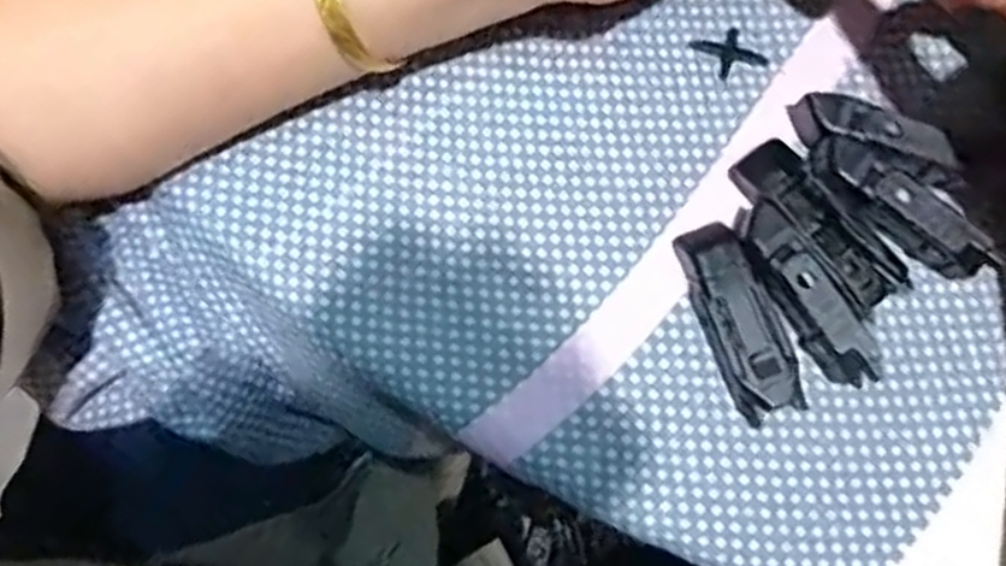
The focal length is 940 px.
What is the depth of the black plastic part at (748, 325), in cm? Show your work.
Edges: (700, 228), (777, 408)
Real size ≈ 6.4 cm
Apparent size = √((777 − 700)² + (408 − 228)²) = 196 px
Depth = focal length × real size / apparent size = 940 × 6.4 / 196 = 30.7 cm
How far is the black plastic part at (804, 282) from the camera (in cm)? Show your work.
Edges: (755, 205), (861, 384)
Real size ≈ 6.8 cm
Apparent size = √((861 − 755)² + (384 − 205)²) = 208 px
Depth = focal length × real size / apparent size = 940 × 6.8 / 208 = 30.7 cm
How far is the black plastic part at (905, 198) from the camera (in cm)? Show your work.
Edges: (826, 137), (994, 266)
Real size ≈ 7.0 cm
Apparent size = √((994 − 826)² + (266 − 137)²) = 212 px
Depth = focal length × real size / apparent size = 940 × 7.0 / 212 = 31.0 cm
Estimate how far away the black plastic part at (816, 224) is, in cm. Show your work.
Edges: (753, 150), (867, 320)
Real size ≈ 6.9 cm
Apparent size = √((867 − 753)² + (320 − 150)²) = 205 px
Depth = focal length × real size / apparent size = 940 × 6.9 / 205 = 31.6 cm
